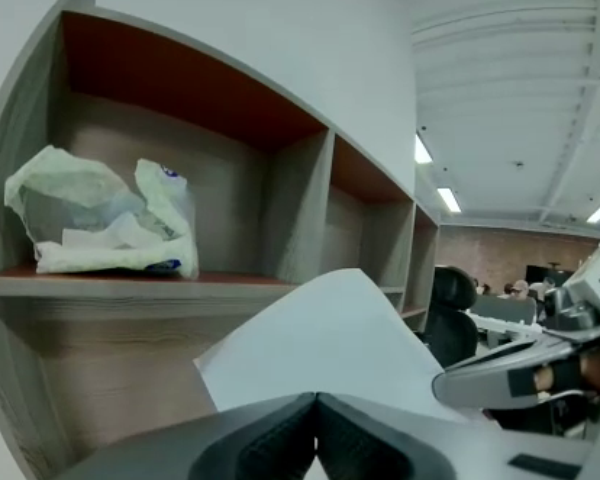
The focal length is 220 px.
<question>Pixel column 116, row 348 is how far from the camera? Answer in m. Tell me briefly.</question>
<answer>The distance between the lens and pixel column 116, row 348 is 0.208 m.</answer>
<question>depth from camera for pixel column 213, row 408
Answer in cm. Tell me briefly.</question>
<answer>The z-distance from the camera to pixel column 213, row 408 is 28.3 cm.</answer>
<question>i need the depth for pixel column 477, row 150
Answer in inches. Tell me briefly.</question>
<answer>From the viewpoint of this photo, pixel column 477, row 150 is 92.1 in away.</answer>
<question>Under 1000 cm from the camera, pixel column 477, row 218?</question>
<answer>Yes.</answer>
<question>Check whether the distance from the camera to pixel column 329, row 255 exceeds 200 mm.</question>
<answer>Yes.</answer>
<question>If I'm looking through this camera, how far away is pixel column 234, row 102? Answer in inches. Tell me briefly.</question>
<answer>Relative to the camera, pixel column 234, row 102 sits at a depth of 9.5 in.</answer>
